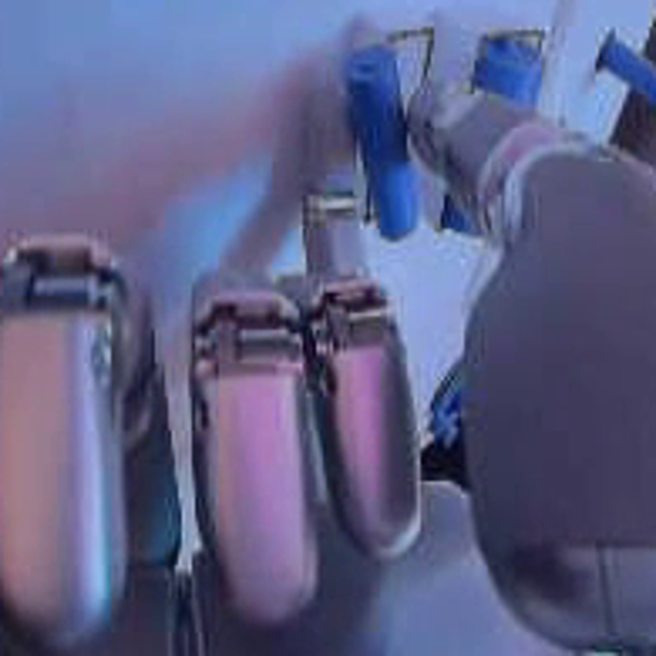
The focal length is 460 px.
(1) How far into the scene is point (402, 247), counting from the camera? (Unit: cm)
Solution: approximately 19.3 cm
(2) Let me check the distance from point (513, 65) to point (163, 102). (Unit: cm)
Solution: approximately 10.6 cm
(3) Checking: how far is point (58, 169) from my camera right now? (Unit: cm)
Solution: approximately 9.4 cm
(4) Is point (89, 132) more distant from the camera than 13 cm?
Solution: no
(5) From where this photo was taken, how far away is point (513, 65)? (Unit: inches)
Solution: approximately 4.9 in
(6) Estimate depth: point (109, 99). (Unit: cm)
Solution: approximately 9.2 cm
